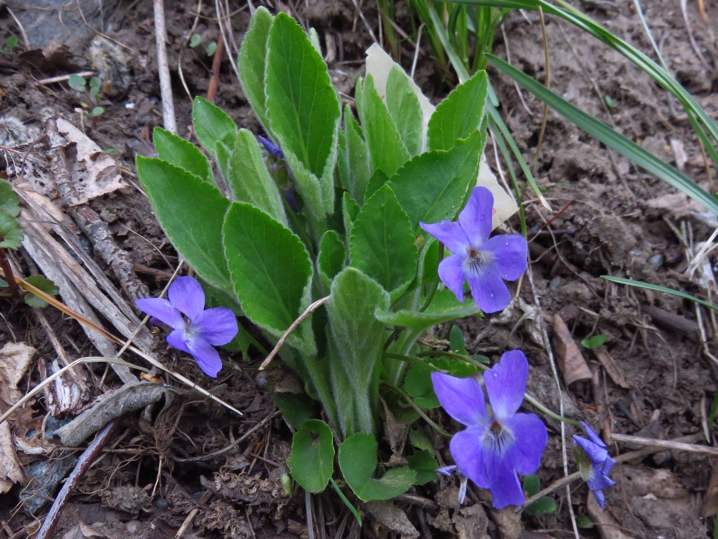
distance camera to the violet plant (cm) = 12
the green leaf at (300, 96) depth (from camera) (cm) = 13
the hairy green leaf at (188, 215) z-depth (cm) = 12
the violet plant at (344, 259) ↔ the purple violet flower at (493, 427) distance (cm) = 4
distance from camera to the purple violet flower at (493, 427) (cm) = 11
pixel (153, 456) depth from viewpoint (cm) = 13
